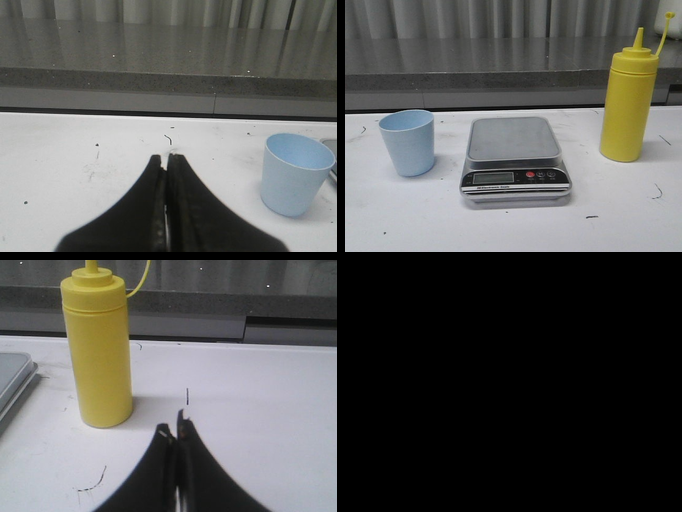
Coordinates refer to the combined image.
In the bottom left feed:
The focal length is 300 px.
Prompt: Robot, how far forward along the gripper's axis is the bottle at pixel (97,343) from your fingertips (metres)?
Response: 0.180 m

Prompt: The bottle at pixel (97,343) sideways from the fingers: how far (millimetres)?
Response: Left 74 mm

